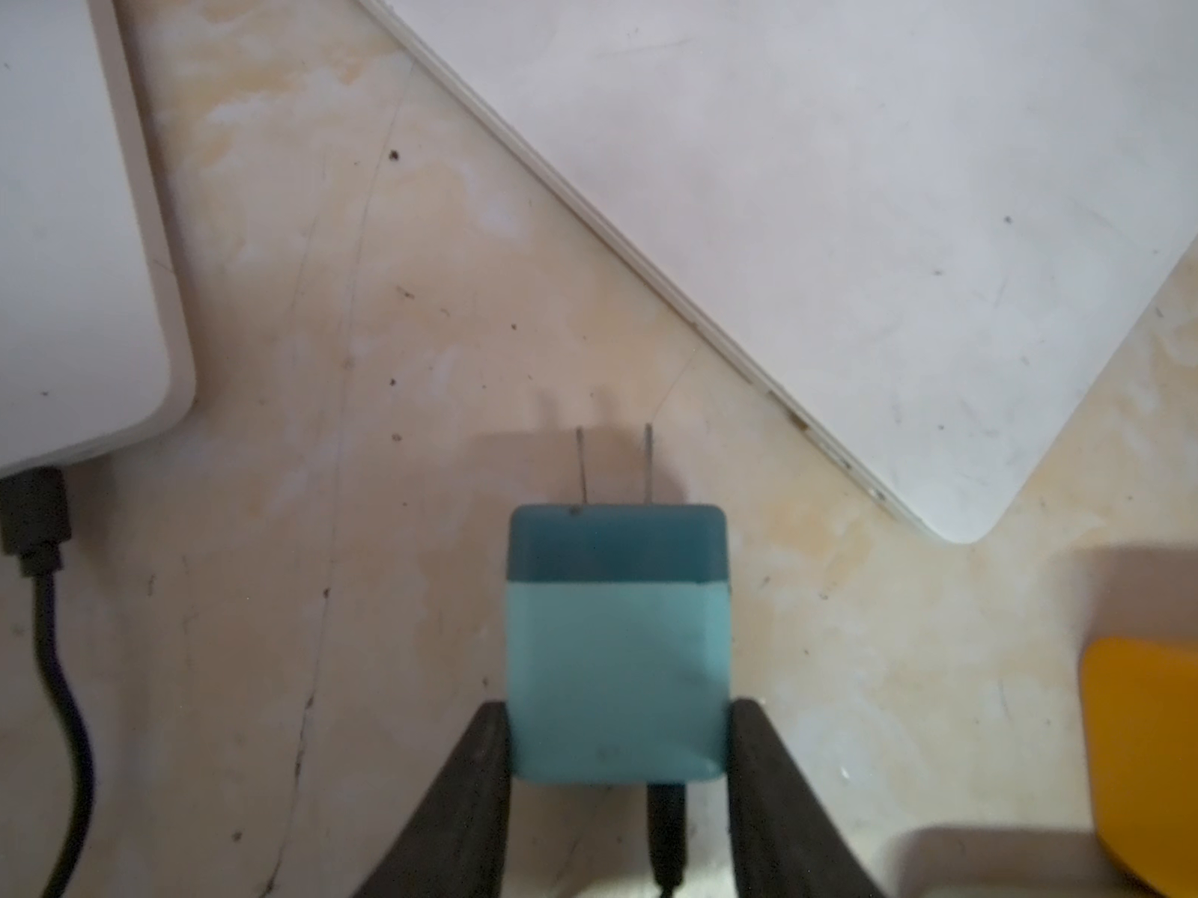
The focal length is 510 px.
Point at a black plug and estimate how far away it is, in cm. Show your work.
Pixel: (34, 509)
Edge pixels: (26, 471), (42, 575)
Size in pixels = sqrt((42 - 26)**2 + (575 - 471)**2) = 105 px
Actual size ~ 2.0 cm
Distance from the camera = focal length * actual size / size in pixels = 510 * 2.0 / 105 = 9.7 cm
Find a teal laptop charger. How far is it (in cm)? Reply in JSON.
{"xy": [618, 646], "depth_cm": 8.8}
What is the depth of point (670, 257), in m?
0.117
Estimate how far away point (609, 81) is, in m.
0.123
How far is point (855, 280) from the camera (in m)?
0.120
